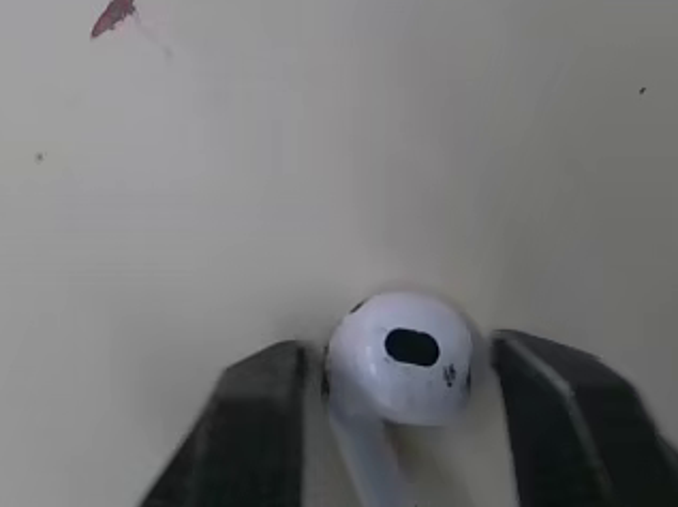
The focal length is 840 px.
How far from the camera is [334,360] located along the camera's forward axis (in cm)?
9.8

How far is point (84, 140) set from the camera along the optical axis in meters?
0.10

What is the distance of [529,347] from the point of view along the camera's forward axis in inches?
3.44

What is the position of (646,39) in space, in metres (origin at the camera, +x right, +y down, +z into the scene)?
(0.034, -0.024, 0.094)

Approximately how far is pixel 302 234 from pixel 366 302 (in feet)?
0.04

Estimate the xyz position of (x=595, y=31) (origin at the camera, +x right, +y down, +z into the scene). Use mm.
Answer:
(29, -25, 94)

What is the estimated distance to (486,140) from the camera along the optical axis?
9.7cm

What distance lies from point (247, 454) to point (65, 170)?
0.05 meters

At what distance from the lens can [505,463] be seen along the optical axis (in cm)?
10.0

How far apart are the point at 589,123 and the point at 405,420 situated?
0.04 m

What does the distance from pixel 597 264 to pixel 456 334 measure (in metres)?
0.02

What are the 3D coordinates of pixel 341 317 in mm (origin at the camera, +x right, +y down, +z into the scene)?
(0, 8, 101)

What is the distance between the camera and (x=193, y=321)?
102 mm

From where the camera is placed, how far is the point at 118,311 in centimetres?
10.2

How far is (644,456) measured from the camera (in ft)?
0.23

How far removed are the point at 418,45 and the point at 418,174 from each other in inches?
0.57

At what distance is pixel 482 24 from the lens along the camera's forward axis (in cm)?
9.4

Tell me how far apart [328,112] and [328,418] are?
3.6cm
